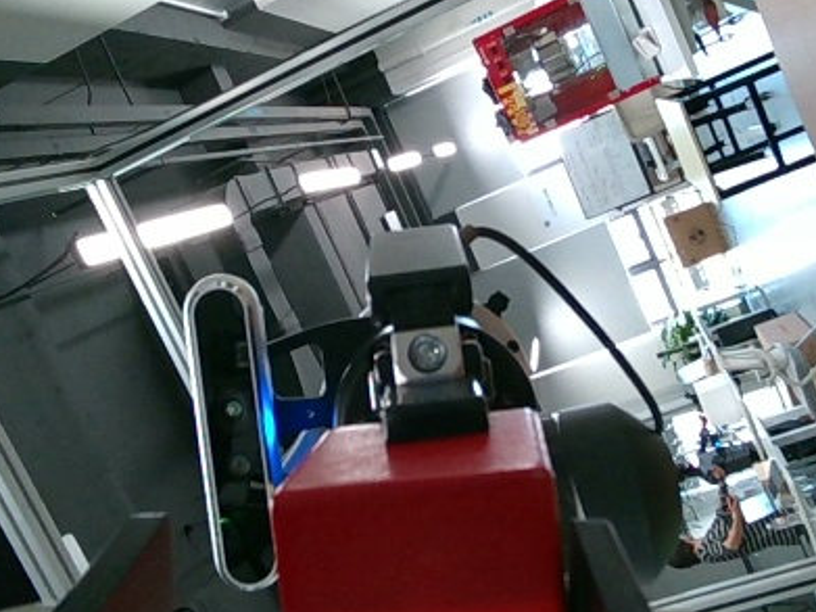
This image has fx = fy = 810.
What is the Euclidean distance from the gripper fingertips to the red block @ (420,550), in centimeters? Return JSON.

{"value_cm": 2.5}

